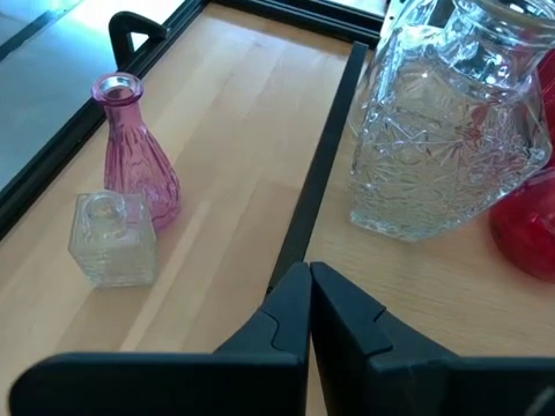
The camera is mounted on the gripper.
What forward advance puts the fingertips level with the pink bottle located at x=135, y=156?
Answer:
around 20.0 centimetres
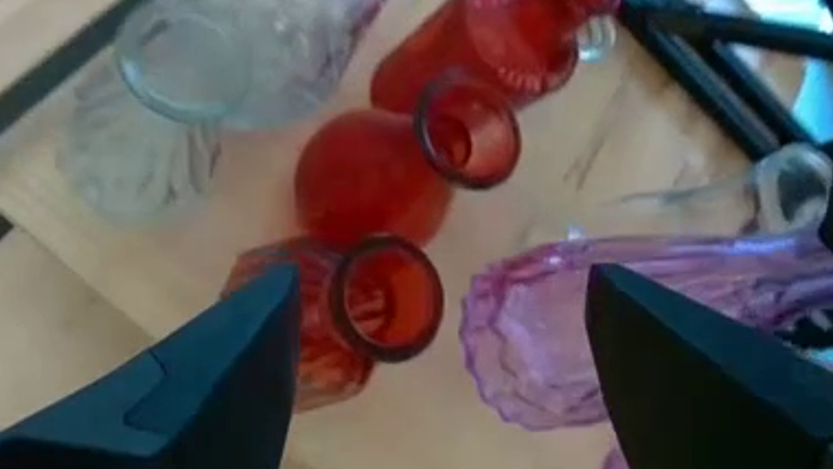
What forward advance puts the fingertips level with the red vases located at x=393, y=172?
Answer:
around 15.2 centimetres
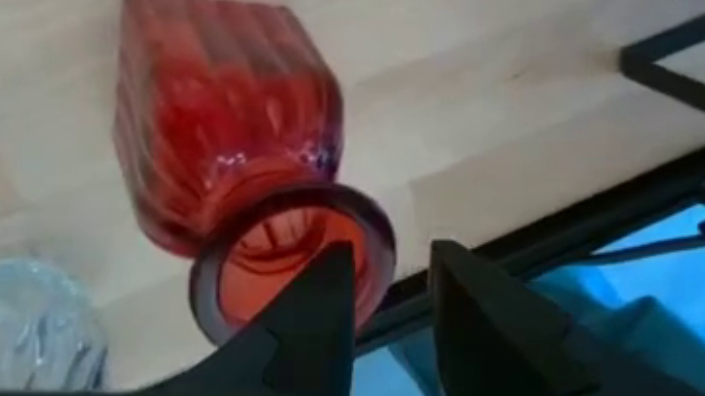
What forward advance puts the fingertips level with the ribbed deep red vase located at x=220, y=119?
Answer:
around 2.8 centimetres
